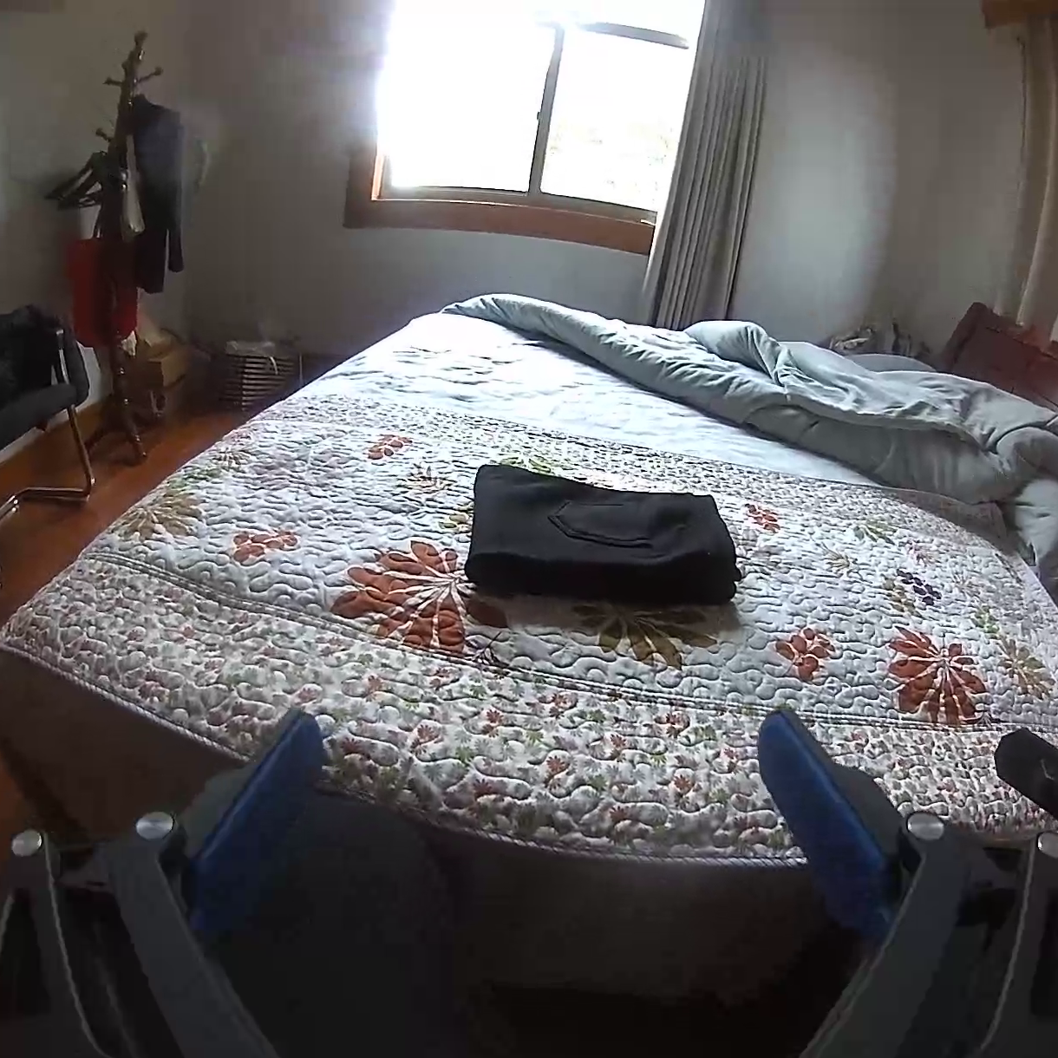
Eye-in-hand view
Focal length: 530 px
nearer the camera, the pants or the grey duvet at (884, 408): the pants
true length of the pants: 11.4 in
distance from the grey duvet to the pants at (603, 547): 36.5 in
